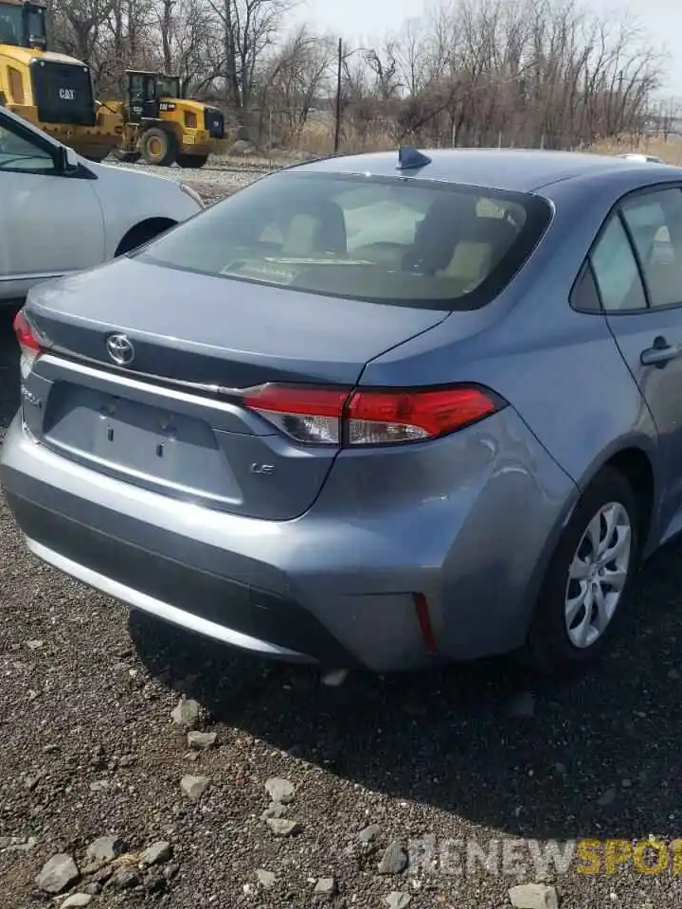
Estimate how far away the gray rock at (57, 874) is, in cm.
240.0
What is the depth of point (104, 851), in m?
2.486
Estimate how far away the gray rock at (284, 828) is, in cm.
259.8
